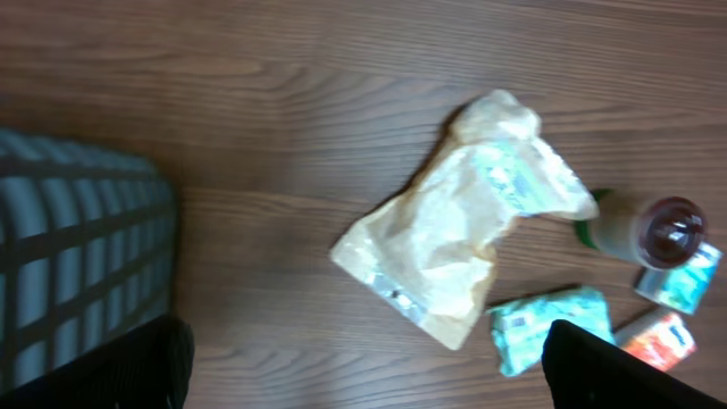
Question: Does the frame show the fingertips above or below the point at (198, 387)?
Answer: The fingertips appear above the point at (198, 387) in the frame.

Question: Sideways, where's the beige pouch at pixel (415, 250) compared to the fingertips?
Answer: It's 4.7 cm to the right.

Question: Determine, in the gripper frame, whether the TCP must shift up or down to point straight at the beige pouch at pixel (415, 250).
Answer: Shift down.

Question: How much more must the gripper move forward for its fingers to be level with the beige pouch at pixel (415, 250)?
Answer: About 21.7 cm along the axis.

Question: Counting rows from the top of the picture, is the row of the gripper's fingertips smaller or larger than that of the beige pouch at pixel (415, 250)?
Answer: The row number is larger for the gripper's fingertips.

